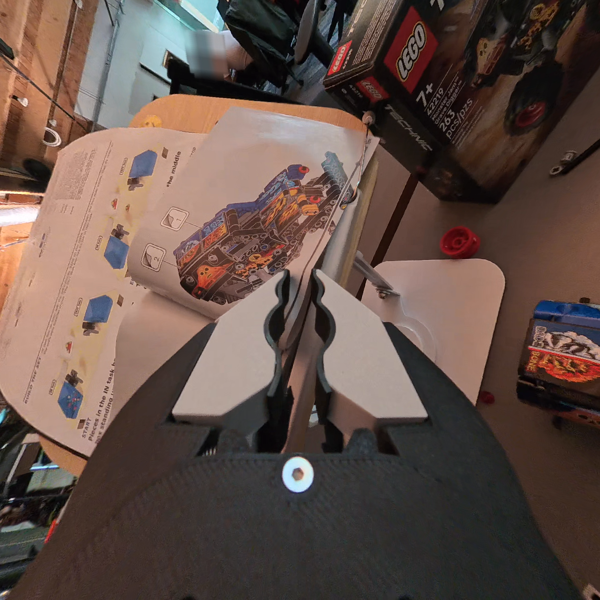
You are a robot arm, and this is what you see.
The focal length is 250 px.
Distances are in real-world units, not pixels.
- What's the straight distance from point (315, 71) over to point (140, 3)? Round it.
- 506 cm.
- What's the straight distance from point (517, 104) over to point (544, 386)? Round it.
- 22 cm.
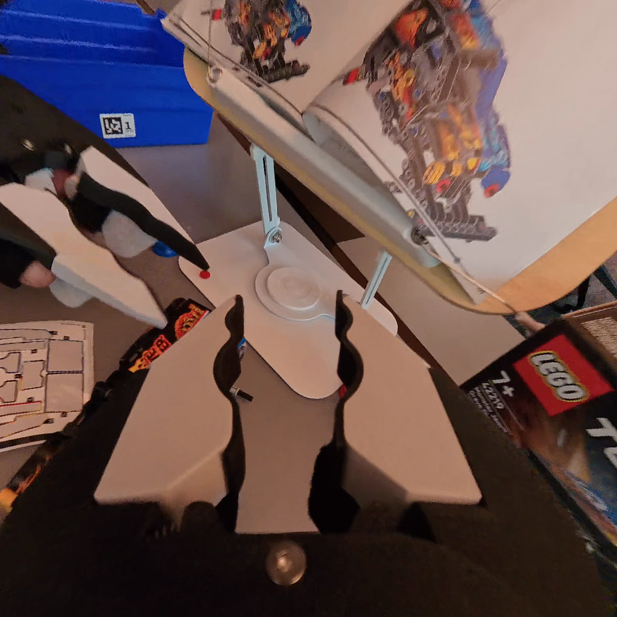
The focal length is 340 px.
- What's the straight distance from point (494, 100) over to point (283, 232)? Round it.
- 29 cm.
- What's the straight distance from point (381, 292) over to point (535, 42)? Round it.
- 28 cm.
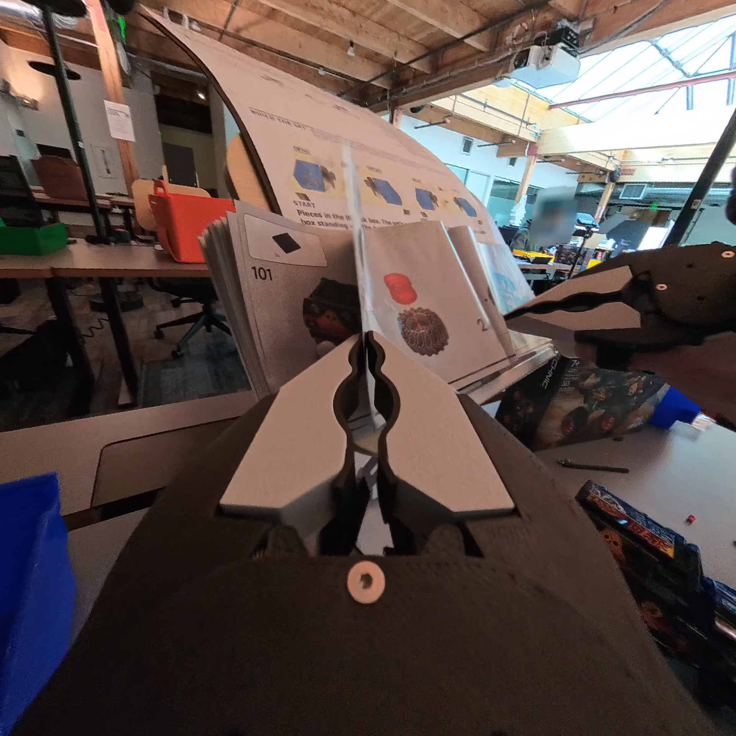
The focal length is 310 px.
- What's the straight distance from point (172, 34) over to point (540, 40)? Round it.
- 499 cm.
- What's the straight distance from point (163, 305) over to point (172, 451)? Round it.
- 297 cm.
